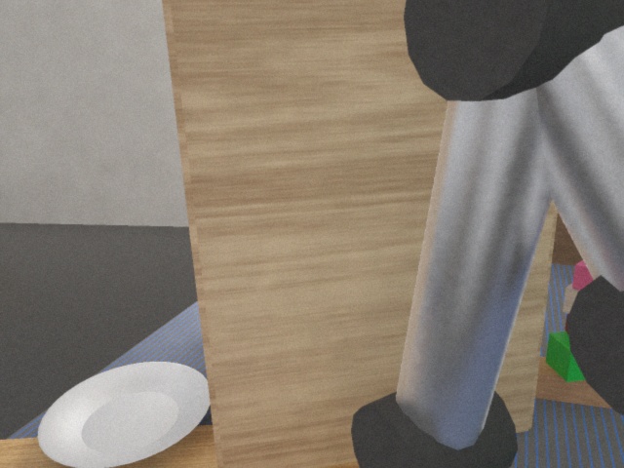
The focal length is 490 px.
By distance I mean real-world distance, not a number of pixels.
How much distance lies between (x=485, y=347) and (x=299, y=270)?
219 mm

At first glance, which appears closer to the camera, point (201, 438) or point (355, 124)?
point (355, 124)

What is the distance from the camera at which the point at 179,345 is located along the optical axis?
83.3 centimetres

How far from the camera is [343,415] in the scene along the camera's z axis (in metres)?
0.545

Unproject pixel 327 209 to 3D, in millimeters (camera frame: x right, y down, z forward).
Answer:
(14, -24, 469)

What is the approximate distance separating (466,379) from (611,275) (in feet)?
0.356

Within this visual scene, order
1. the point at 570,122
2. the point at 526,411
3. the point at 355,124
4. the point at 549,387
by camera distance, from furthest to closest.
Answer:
the point at 549,387 > the point at 526,411 > the point at 355,124 > the point at 570,122

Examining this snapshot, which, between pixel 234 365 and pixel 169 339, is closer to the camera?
pixel 234 365

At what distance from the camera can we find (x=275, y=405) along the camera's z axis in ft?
1.719

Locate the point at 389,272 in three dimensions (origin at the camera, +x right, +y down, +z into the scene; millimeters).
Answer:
(79, 39, 502)

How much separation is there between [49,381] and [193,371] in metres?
1.432

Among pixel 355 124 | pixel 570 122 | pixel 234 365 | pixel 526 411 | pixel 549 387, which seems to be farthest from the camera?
pixel 549 387

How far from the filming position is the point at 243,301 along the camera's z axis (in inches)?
18.96

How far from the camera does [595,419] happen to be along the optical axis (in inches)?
24.49

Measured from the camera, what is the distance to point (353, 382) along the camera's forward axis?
53.4 centimetres

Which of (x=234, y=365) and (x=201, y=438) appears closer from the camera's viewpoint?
(x=234, y=365)

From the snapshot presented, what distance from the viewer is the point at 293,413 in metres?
0.532

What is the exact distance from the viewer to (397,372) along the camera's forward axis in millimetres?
541

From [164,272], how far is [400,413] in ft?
8.692

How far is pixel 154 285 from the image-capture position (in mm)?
2666

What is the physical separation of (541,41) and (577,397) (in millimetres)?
597

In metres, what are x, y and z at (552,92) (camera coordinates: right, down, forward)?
(0.111, -0.065, 0.227)

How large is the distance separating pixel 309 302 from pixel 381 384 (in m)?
0.133
